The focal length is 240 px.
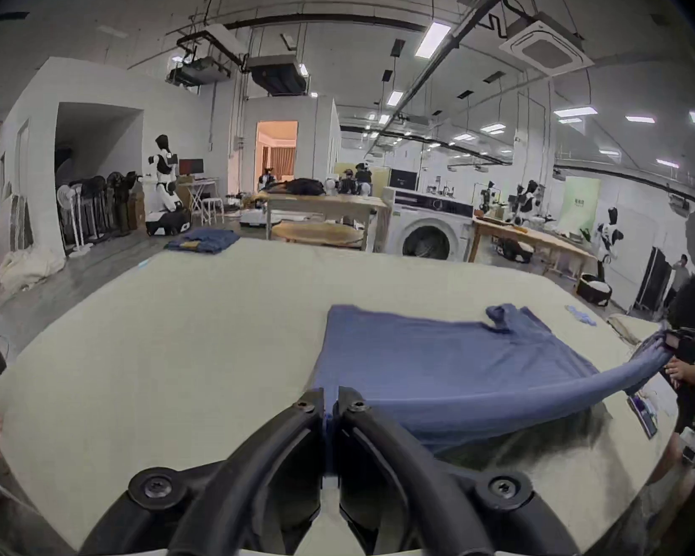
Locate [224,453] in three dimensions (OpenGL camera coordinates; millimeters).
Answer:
(-143, -211, -210)

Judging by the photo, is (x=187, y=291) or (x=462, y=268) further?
(x=462, y=268)

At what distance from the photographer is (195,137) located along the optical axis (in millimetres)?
4323

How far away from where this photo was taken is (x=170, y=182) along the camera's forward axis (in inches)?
107.44

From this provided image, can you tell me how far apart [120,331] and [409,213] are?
5.053 ft

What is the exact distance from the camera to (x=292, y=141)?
593.1cm

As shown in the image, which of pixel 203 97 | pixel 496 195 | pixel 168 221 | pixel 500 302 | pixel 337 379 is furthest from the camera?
pixel 496 195

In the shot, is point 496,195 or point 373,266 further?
point 496,195

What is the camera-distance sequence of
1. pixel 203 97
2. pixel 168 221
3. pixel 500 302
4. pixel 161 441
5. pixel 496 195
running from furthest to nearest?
pixel 496 195
pixel 203 97
pixel 168 221
pixel 500 302
pixel 161 441

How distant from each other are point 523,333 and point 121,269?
3.165 meters

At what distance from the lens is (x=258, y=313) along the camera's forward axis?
0.501m

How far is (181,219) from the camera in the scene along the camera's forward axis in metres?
2.896

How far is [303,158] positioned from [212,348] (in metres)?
6.308

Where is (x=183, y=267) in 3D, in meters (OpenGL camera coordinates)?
(-0.532, 0.039, -0.657)

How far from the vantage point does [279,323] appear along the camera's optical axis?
0.478m

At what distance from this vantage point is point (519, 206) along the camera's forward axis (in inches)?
145.50

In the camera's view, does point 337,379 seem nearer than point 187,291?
Yes

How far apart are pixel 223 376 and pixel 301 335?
0.571 ft

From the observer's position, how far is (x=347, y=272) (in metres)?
0.798

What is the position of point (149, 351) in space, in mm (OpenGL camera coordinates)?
(-356, -133, -321)

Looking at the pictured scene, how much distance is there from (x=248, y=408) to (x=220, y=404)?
0.137ft

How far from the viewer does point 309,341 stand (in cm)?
44.0

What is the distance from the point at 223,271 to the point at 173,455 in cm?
57.5
